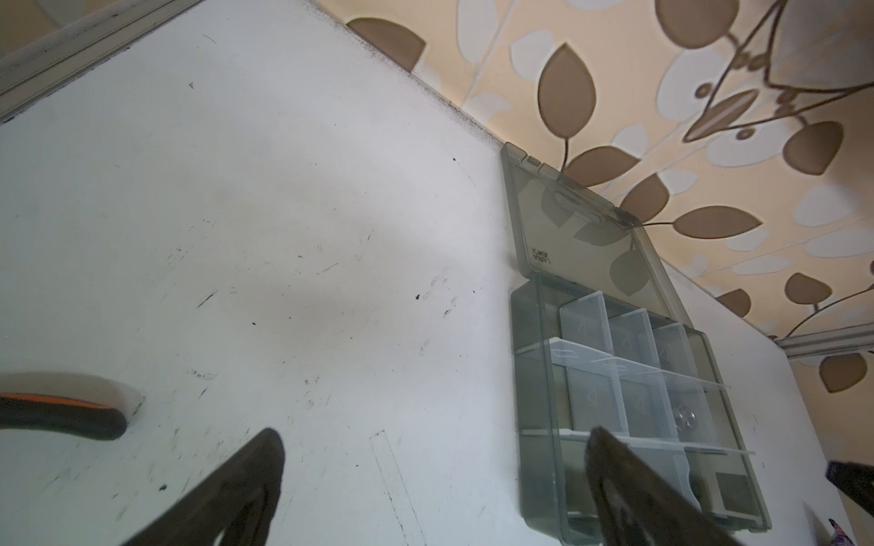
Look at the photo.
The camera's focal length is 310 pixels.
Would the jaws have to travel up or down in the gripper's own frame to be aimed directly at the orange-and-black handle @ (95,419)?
It's down.
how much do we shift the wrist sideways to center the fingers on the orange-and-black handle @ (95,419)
It's 6.5 inches left.
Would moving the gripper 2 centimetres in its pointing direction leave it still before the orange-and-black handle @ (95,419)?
Yes
